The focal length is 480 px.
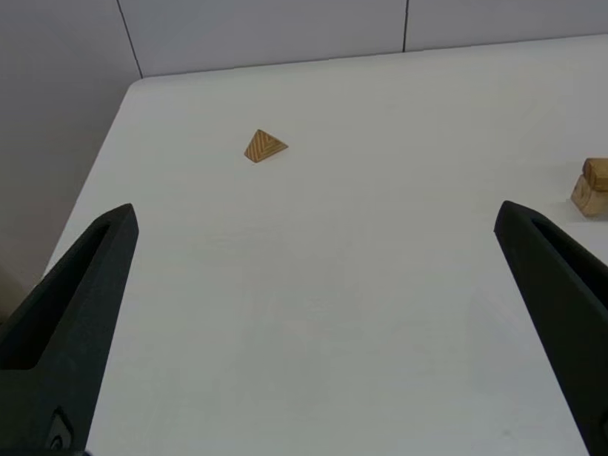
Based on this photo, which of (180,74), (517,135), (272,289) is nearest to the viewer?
(272,289)

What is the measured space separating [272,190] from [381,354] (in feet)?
0.722

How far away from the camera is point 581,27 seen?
71.5 cm

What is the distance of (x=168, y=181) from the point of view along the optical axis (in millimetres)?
527

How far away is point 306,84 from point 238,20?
13.7 centimetres

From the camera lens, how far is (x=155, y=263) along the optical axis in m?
0.439

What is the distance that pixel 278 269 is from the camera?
0.425m

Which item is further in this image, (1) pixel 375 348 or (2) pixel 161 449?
(1) pixel 375 348

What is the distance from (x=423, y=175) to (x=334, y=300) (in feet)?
0.623

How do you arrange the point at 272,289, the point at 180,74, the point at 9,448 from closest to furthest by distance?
the point at 9,448 → the point at 272,289 → the point at 180,74

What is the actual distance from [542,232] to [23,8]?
0.763 meters

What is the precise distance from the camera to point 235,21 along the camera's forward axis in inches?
26.69

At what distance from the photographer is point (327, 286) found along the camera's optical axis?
16.10 inches

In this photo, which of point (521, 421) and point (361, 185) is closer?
point (521, 421)

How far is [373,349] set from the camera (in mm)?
362

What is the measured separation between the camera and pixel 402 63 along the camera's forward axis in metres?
0.697

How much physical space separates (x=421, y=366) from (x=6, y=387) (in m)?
0.320

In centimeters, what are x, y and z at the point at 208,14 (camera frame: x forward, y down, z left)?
(66.9, -29.9, 13.5)

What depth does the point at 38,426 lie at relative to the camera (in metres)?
0.066

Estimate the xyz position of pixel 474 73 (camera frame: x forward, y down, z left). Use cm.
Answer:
(66.3, -21.1, -23.2)

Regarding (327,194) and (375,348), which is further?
(327,194)

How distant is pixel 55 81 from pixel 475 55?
632mm

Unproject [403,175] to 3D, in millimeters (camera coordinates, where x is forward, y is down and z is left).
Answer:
(512, -56, -105)
